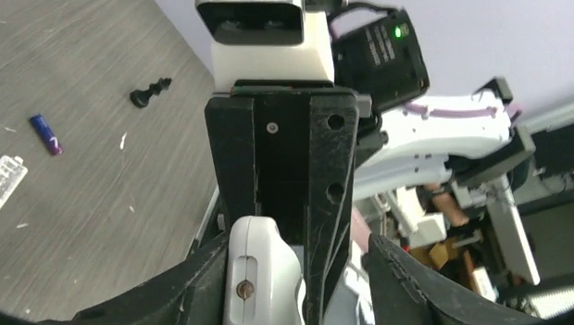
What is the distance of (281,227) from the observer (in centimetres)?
22.1

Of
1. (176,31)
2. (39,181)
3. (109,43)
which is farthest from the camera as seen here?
(176,31)

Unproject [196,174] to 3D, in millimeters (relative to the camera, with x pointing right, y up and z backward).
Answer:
(-134, -19, -610)

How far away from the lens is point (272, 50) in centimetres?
18.4

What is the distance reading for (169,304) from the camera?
7.6 cm

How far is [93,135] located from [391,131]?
34.1 cm

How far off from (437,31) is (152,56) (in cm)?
47.8

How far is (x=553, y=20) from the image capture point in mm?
663

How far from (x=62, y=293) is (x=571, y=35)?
83.8 cm

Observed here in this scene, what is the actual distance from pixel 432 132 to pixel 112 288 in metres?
0.36

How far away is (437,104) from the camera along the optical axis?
394 mm

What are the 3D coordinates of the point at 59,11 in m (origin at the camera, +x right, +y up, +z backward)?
(-0.275, 0.182, -0.509)

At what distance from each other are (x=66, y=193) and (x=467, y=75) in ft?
2.22

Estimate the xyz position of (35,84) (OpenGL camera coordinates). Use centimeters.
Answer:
(-26.6, 8.2, -44.2)

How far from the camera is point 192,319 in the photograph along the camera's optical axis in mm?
81

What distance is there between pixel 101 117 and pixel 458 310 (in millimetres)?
509

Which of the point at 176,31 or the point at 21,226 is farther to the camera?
the point at 176,31

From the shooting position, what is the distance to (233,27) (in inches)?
6.88

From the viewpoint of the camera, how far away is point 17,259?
0.36 metres

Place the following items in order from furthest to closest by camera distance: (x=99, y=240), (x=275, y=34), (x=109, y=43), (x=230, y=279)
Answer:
(x=109, y=43)
(x=99, y=240)
(x=275, y=34)
(x=230, y=279)

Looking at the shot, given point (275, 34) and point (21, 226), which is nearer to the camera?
point (275, 34)

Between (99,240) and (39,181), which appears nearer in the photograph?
(39,181)

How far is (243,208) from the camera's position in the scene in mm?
197
